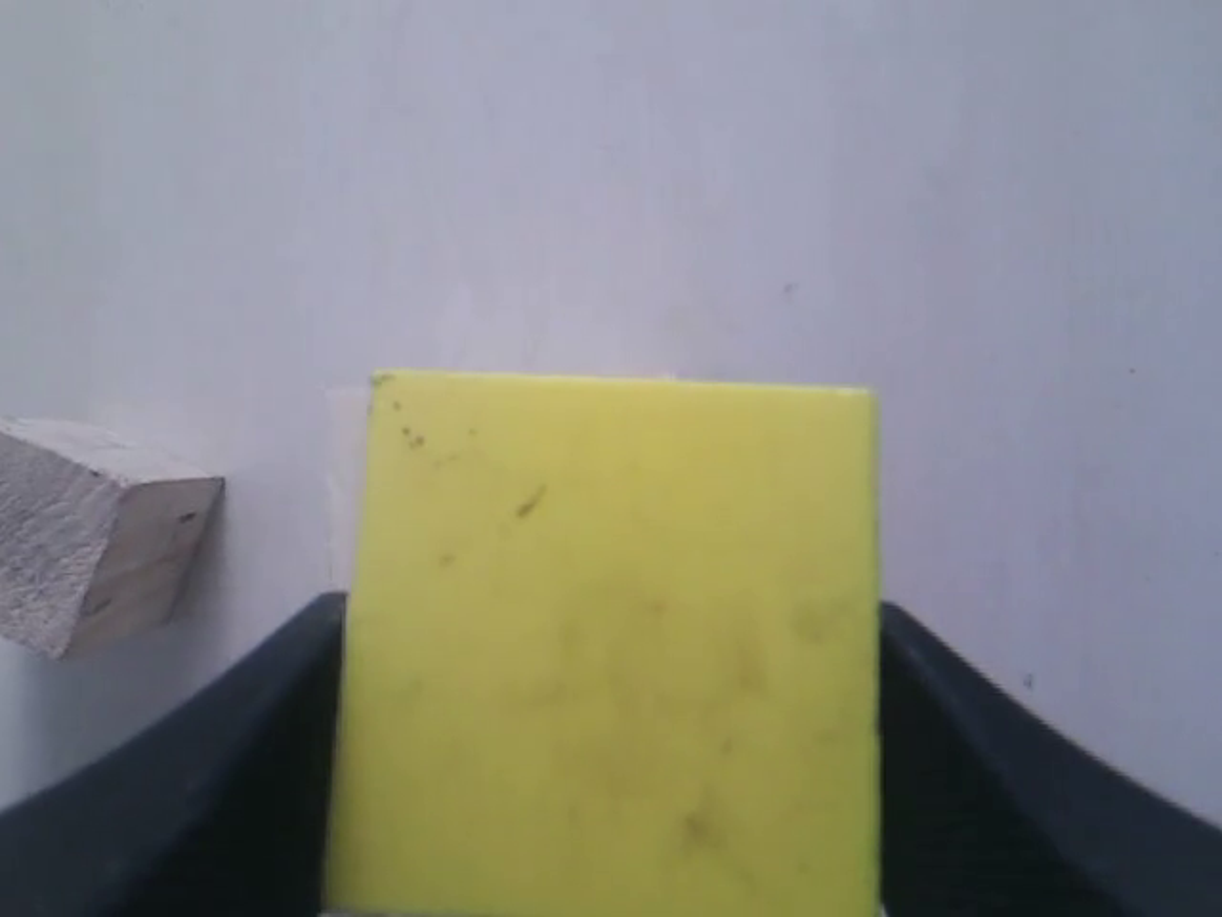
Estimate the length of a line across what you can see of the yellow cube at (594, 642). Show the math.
True size ≈ 5.7 cm
Edges: (346, 642), (877, 642)
Size in pixels = 877 - 346 = 531 px
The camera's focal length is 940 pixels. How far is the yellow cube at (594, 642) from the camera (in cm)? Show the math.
Depth = focal length · true size / size in pixels = 940 · 5.7 / 531 = 10.1 cm
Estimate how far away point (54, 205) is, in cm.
29.9
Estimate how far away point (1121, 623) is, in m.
0.27
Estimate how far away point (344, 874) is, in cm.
10.0
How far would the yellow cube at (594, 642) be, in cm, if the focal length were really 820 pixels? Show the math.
Depth = focal length · true size / size in pixels = 820 · 5.7 / 531 = 8.8 cm
